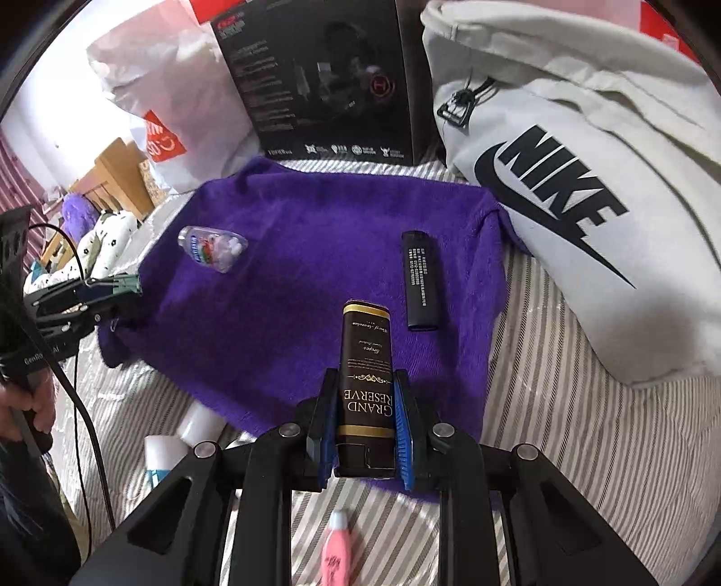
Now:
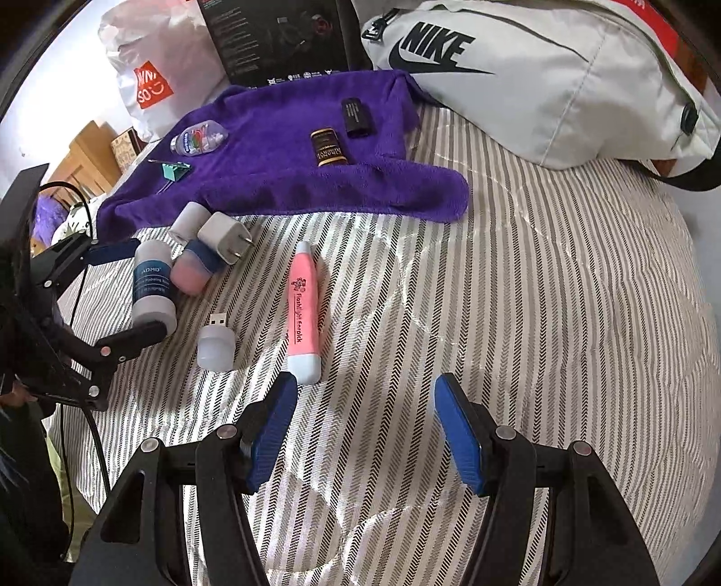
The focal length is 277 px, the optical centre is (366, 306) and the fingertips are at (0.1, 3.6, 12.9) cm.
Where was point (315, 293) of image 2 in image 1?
[348, 568]
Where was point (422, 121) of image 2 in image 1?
[508, 293]
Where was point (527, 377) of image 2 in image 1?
out of view
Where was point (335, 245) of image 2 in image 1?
[374, 515]
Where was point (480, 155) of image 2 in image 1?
[569, 378]
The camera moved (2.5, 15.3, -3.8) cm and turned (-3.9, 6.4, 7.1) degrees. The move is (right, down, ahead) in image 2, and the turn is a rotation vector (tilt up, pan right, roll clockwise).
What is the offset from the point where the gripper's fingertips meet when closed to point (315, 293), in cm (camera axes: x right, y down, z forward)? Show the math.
In image 1: (348, 568)
Lens distortion: too large to triangulate
Depth by eye: about 15.4 cm
Right of the camera = (x - centre x) * depth / focal length = (315 - 366) * 15.4 / 277 = -2.8 cm
Down from the camera = (y - centre y) * depth / focal length = (293 - 306) * 15.4 / 277 = -0.7 cm
From the fingertips = (right, down, depth) - fingertips = (-2.8, -0.7, 15.4) - (0.1, 3.6, 12.9) = (-2.9, -4.3, 2.5) cm
Would the fingertips close on that exact spot? no
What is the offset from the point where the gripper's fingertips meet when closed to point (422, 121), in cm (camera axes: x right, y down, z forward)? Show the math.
In image 1: (508, 293)
Lens distortion: too large to triangulate
Depth by eye: about 23.2 cm
Right of the camera: about 5.7 cm
Down from the camera: about -18.7 cm
From the fingertips = (right, down, depth) - fingertips = (5.7, -18.7, 23.2) - (0.1, 3.6, 12.9) = (5.6, -22.3, 10.3) cm
Would the fingertips close on that exact spot? no
